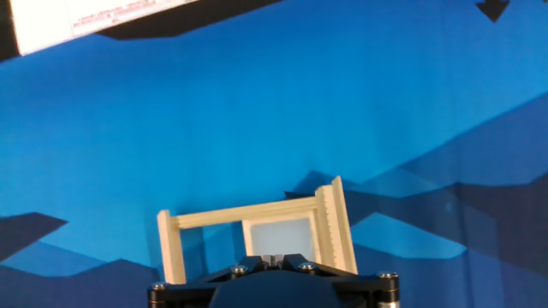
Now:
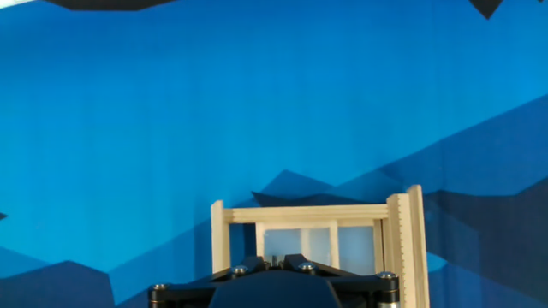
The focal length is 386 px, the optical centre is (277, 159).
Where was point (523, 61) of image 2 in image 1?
[529, 59]
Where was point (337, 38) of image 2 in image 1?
[355, 47]
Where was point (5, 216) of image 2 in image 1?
[66, 222]
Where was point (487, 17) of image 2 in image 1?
[494, 21]
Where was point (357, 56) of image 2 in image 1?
[374, 62]
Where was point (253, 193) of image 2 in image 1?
[285, 193]
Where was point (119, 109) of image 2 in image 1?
[161, 121]
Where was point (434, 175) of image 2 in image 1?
[450, 169]
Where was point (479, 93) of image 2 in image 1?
[489, 91]
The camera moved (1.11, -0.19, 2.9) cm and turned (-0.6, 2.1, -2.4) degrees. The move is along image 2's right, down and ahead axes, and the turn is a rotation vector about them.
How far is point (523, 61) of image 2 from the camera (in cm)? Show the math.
In image 1: (529, 59)
Lens distortion: small
With the camera's turn undone = (529, 59) rotated by (0.6, -2.1, 2.4) degrees = (514, 67)
Parallax in x = 514 − 523 = -9 px, too small to triangulate
Depth ≈ 29.4 cm
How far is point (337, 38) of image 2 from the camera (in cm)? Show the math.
In image 1: (355, 47)
Lens distortion: small
With the camera's turn undone = (355, 47) rotated by (0.6, -2.1, 2.4) degrees = (345, 46)
Parallax in x = 345 − 337 = 8 px, too small to triangulate
Depth ≈ 29.1 cm
